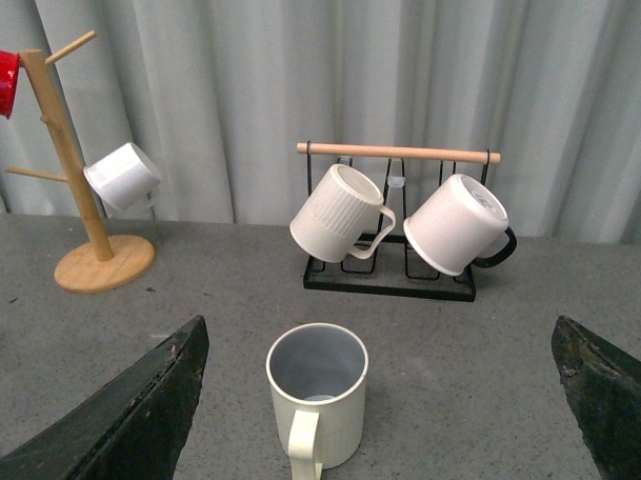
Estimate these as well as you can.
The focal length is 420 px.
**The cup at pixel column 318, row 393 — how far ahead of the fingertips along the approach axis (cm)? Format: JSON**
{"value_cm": 20.3}

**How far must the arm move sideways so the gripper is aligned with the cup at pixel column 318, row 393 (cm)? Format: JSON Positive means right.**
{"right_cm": -2.8}

